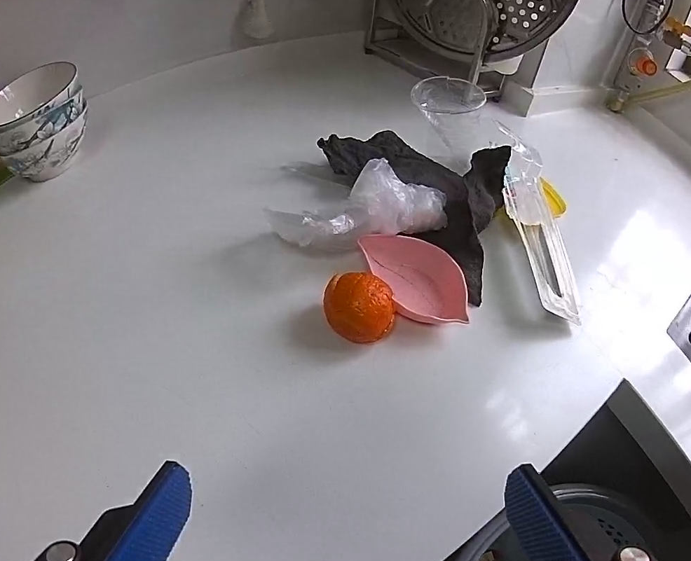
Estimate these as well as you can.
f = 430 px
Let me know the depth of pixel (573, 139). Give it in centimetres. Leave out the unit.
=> 53.7
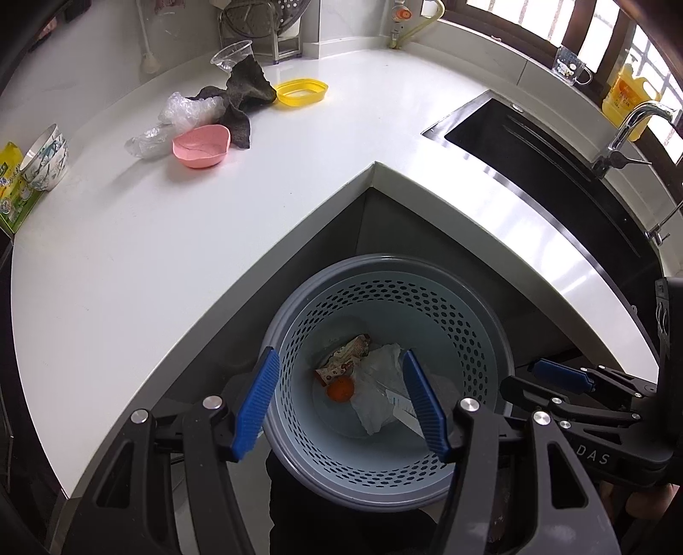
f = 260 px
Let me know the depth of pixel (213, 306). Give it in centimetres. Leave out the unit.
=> 17.0
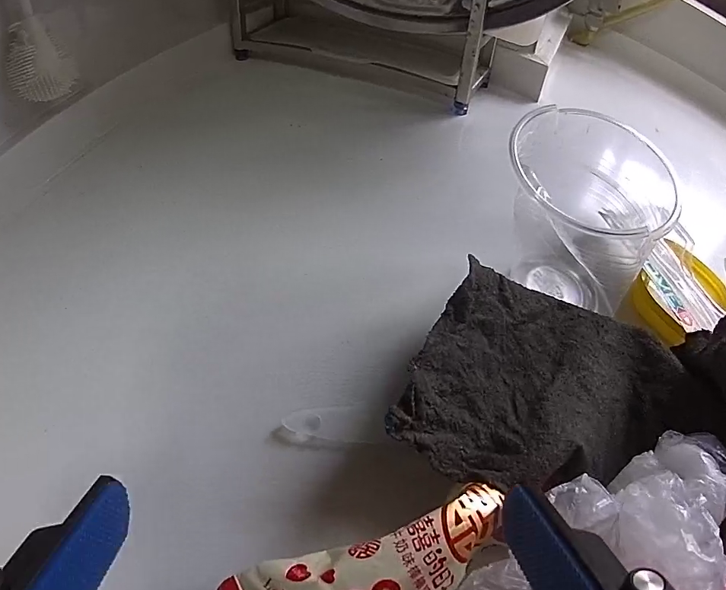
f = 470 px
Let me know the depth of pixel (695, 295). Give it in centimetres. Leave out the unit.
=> 21.2
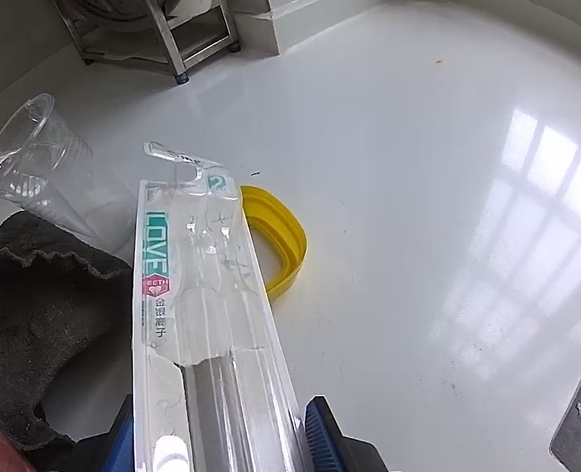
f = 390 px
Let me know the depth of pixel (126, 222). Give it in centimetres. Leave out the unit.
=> 23.0
